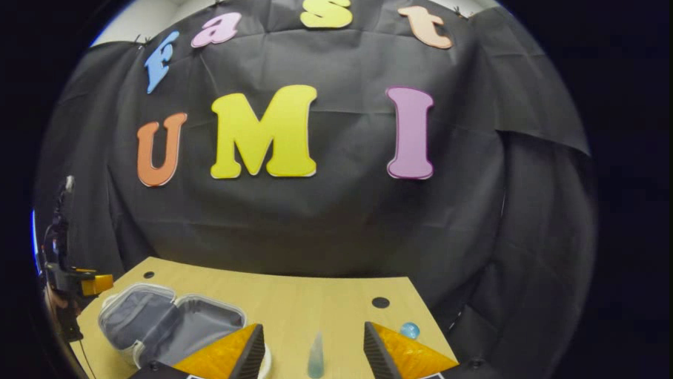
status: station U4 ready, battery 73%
What depth does the camera see the spot at (316, 359) at? Roughly is fine.

308 millimetres

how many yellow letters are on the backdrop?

there are two yellow letters.

How much farther from the camera is the table at (321, 300) than pixel (187, 315)? Roughly is fine.

205 millimetres

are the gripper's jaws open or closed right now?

they're open, with a gap between them.

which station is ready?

station U4 is ready.

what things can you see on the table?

a grey-lined case, a small teal object, a shiny blue ball

